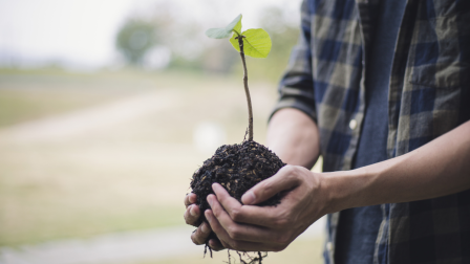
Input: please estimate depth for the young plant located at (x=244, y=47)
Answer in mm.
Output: 544
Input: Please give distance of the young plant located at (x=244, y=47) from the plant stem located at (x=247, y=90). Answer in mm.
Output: 57
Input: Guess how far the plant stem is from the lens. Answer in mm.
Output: 534
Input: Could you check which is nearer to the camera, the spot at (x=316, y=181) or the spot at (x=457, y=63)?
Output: spot at (x=316, y=181)
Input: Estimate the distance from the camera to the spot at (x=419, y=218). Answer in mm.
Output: 544
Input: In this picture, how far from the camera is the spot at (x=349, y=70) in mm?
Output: 636
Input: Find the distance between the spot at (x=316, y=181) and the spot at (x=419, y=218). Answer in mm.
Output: 189
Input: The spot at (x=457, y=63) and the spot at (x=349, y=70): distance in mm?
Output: 156
